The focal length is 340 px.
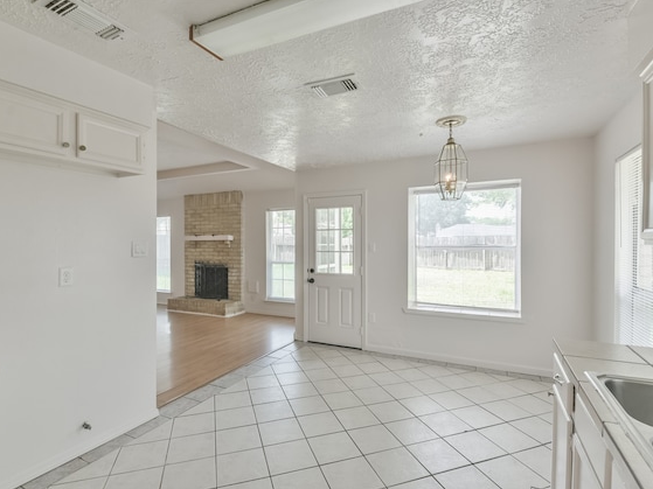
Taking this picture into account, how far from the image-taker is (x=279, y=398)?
2972 mm

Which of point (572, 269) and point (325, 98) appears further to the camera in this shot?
point (572, 269)

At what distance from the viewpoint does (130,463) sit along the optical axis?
2.05m

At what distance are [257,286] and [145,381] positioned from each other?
428 cm

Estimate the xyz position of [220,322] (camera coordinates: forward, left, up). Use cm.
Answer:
(595, 189, -139)

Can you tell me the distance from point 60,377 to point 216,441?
105 cm

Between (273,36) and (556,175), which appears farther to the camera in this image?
(556,175)

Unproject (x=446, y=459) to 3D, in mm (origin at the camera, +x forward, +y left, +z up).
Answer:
(2134, -764, -1366)

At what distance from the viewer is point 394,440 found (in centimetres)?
234

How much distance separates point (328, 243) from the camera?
4602 mm

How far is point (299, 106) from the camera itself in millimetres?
2560

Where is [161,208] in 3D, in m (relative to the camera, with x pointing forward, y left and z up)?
(7.78, 3.82, 0.84)

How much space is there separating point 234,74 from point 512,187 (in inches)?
120

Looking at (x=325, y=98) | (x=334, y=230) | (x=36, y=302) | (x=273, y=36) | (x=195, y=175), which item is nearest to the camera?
(x=273, y=36)

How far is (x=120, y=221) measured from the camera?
233cm

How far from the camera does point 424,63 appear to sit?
76.7 inches

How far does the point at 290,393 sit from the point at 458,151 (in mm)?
2902

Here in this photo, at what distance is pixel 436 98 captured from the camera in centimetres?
242

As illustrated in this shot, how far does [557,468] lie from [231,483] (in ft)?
5.52

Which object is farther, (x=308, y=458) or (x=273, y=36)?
(x=308, y=458)

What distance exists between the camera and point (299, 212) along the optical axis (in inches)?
188

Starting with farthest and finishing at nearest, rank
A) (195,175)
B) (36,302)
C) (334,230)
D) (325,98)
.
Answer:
(195,175), (334,230), (325,98), (36,302)

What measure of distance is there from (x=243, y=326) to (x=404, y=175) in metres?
3.63
